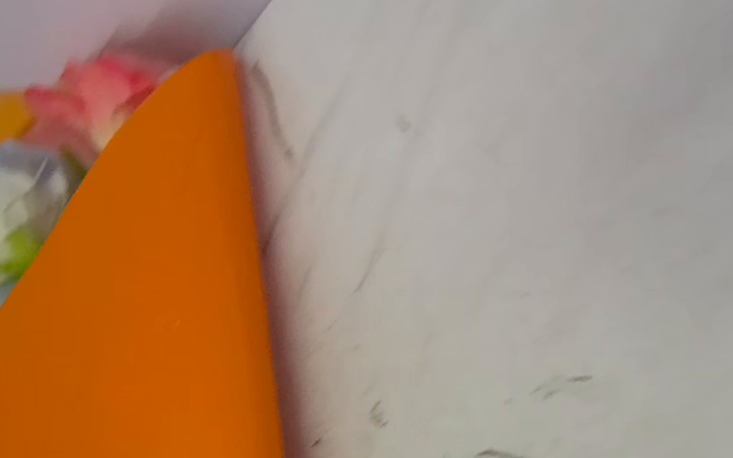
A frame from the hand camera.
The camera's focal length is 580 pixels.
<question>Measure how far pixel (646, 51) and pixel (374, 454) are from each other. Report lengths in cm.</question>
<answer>18.4 cm</answer>
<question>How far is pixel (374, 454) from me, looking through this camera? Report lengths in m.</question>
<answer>0.246 m</answer>
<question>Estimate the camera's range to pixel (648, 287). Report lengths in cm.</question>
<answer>17.6 cm</answer>
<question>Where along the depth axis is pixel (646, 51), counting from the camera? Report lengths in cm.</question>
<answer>19.2 cm</answer>
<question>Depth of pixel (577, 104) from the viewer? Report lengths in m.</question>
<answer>0.207 m</answer>
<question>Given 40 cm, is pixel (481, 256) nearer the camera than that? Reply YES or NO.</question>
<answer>YES</answer>
